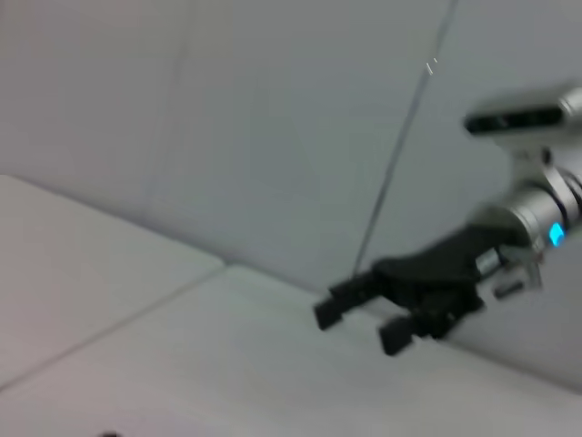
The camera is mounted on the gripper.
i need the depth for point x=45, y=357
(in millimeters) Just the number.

525

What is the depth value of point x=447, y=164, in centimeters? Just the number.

79.0

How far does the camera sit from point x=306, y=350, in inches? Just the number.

27.2

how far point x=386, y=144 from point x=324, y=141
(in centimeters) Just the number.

9.4

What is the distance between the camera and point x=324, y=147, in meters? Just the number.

0.838

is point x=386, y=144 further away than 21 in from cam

yes

